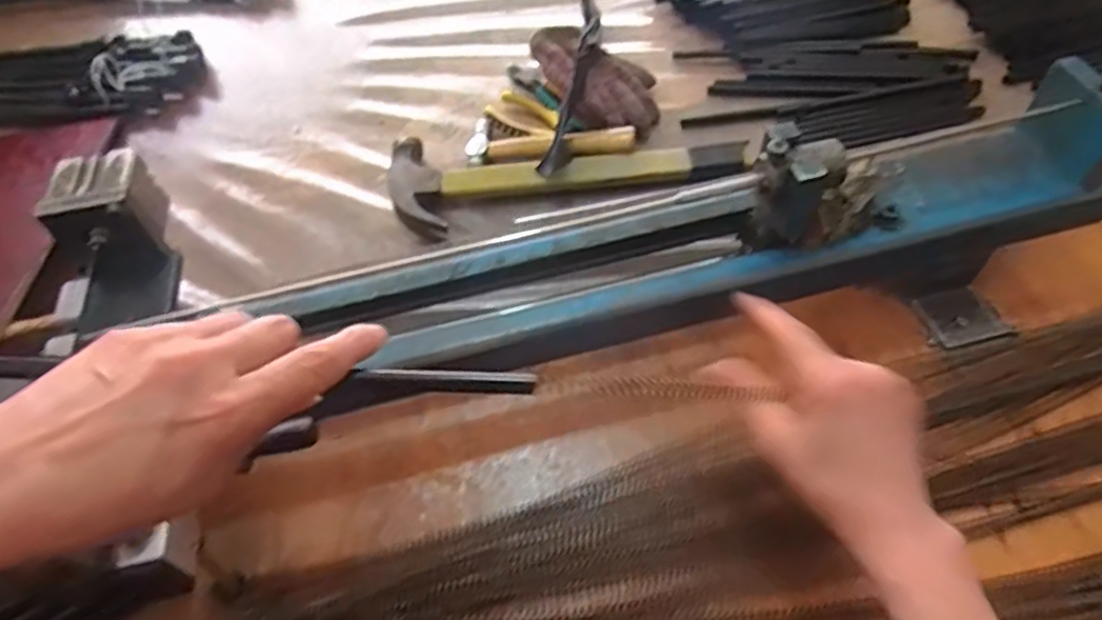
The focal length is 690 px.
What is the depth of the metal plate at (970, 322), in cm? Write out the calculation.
Opposite edges: (910, 303), (1016, 331)
Real span parallel to the image plane ≈ 8.2 cm
Span in the image = √((1016 − 910)² + (331 − 303)²) = 110 px
Depth = focal length × real span / span in the image = 690 × 8.2 / 110 = 51.4 cm
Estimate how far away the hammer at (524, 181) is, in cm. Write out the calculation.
Opposite edges: (388, 166), (686, 179)
Real span parallel to the image plane ≈ 27.0 cm
Span in the image = √((686 − 388)² + (179 − 166)²) = 298 px
Depth = focal length × real span / span in the image = 690 × 27.0 / 298 = 62.5 cm
